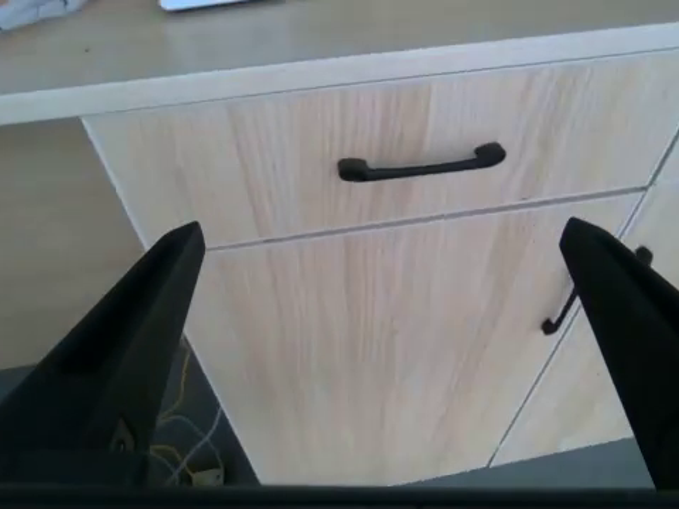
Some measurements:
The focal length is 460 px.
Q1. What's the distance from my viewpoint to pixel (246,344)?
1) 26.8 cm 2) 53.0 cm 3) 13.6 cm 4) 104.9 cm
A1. 2)

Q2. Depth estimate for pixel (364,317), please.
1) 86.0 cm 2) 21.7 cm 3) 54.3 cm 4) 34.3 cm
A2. 3)

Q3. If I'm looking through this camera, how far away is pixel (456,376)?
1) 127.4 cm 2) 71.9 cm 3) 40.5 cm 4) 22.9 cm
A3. 2)

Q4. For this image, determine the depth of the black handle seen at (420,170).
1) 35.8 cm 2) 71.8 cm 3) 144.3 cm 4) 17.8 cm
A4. 1)

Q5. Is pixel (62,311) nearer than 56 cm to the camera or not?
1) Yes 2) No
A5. 2)

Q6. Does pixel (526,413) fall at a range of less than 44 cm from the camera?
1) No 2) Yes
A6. 1)

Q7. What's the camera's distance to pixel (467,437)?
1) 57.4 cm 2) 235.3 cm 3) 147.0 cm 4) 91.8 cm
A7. 4)

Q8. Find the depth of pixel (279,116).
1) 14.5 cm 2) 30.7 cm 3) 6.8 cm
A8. 2)

